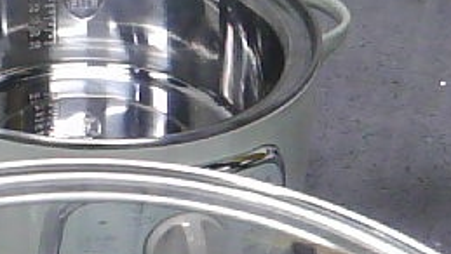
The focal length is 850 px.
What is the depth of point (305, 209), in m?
0.19
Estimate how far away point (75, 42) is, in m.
0.55
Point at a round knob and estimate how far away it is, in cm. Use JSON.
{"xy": [183, 246], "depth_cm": 37.1}
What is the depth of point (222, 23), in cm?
51.2
